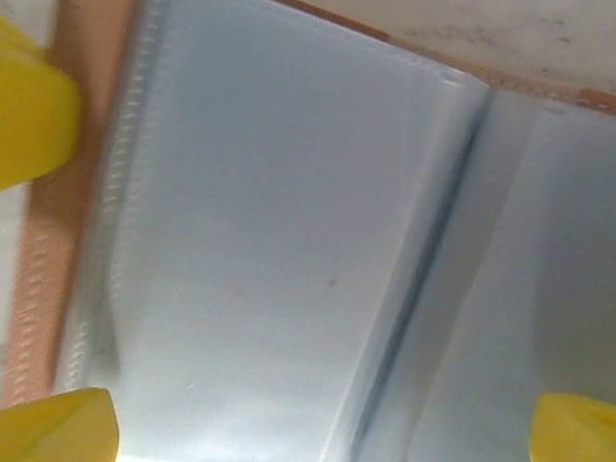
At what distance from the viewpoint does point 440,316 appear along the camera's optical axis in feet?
0.340

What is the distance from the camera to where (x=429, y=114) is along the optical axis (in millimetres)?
94

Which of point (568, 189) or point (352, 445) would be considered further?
point (352, 445)

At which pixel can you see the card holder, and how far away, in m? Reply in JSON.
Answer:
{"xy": [296, 241], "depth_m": 0.095}

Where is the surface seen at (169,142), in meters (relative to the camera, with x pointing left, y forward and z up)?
(0.023, 0.085, 0.015)

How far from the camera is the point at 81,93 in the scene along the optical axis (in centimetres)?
8.5

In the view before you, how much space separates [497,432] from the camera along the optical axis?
10.0 cm

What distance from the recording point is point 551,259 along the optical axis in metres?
0.092

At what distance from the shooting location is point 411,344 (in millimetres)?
108

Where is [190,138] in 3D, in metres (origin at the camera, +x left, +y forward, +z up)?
(0.019, 0.085, 0.015)

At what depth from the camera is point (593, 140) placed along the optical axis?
8.7 centimetres

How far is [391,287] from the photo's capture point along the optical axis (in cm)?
10.4

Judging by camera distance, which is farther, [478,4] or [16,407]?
[478,4]

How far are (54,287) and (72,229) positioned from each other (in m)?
0.012

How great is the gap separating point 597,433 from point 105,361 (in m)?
0.083

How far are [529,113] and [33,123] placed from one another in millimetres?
83

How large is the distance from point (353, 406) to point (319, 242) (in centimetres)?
4.0
